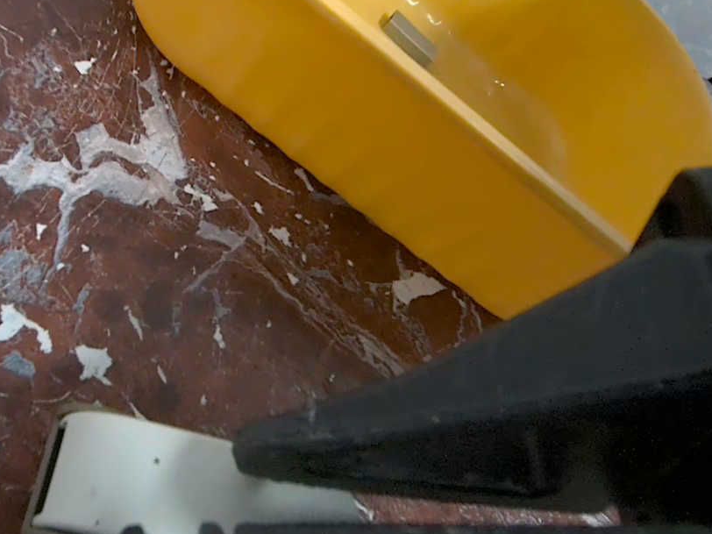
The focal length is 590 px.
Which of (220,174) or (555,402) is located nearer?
(555,402)

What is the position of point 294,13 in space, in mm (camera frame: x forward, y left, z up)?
(164, 17, 67)

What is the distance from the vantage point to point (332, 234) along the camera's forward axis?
22.4 centimetres

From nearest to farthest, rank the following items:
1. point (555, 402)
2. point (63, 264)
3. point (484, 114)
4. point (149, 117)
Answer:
point (555, 402) → point (63, 264) → point (149, 117) → point (484, 114)

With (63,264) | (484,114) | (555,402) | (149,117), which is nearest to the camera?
(555,402)

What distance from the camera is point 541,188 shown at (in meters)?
0.192

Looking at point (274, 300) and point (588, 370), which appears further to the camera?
point (274, 300)

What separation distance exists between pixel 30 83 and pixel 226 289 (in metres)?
0.088

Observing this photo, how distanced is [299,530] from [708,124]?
26.5 cm

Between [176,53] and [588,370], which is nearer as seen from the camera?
[588,370]

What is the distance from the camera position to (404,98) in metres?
0.180

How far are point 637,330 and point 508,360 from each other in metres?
0.017

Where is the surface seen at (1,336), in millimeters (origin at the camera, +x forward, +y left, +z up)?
(135, 90, -17)

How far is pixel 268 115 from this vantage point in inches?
7.82

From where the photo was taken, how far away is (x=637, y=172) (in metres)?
0.312

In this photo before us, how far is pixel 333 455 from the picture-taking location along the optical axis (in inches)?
4.36

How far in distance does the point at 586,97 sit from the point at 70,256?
263mm

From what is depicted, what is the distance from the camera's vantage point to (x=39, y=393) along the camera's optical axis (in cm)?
13.7

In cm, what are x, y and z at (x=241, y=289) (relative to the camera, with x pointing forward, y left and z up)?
(19.0, 3.7, -0.7)

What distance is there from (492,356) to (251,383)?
3.77 inches

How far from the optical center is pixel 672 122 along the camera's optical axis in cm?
30.6

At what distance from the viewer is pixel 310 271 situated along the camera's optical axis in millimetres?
212

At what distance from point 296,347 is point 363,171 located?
0.196 ft
